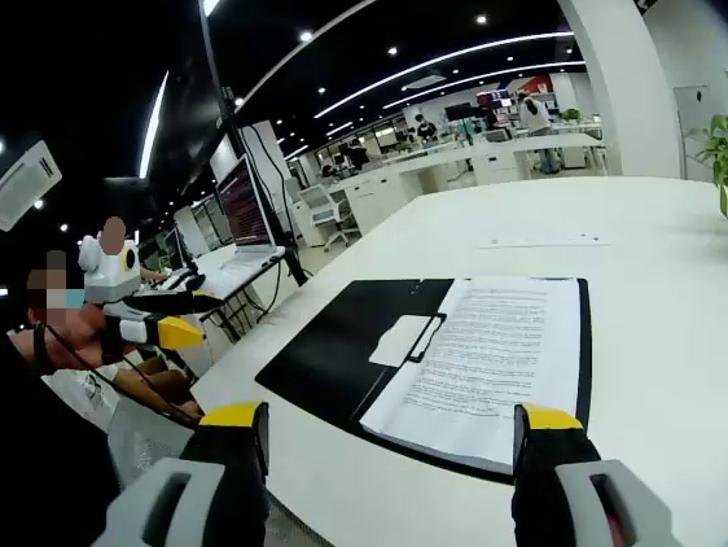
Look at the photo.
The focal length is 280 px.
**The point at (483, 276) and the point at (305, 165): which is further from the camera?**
The point at (305, 165)

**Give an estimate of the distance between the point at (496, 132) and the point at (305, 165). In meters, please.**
3.661 metres

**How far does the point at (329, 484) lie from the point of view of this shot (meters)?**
0.222 metres

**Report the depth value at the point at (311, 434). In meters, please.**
0.292 metres

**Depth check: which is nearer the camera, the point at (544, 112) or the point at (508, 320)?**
The point at (508, 320)

